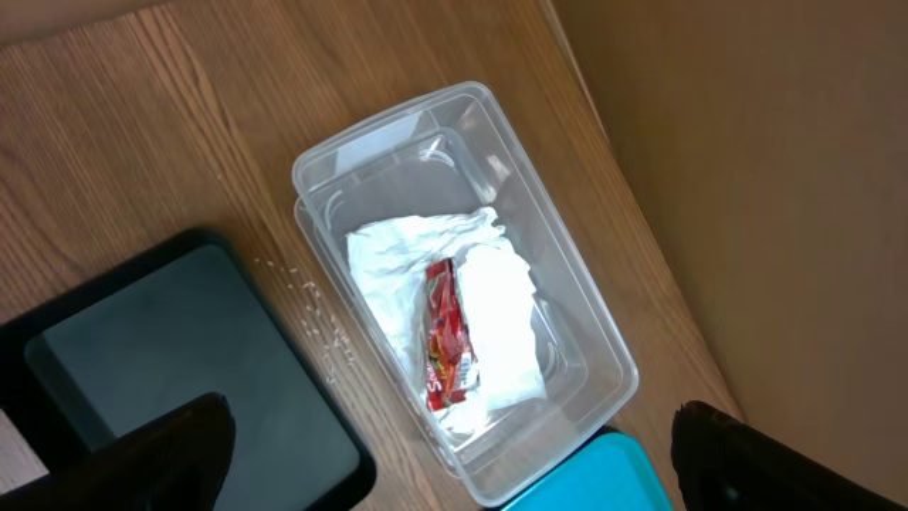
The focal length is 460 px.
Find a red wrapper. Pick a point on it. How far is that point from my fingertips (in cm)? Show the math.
Where the fingertips would meet: pixel (451, 420), depth ≈ 9.5 cm
Red wrapper: pixel (451, 378), depth ≈ 41.0 cm
Forward = object depth - fingertip depth = 41.0 - 9.5 = 31.5 cm
Right of the fingertips ≈ -0.3 cm
Down from the fingertips ≈ 7.4 cm
Straight-line distance = sqrt(forward^2 + right^2 + down^2) = sqrt(31.5^2 + (-0.3)^2 + 7.4^2) = 32.4 cm
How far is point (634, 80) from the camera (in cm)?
50.7
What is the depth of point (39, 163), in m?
0.374
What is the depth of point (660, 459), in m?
0.542
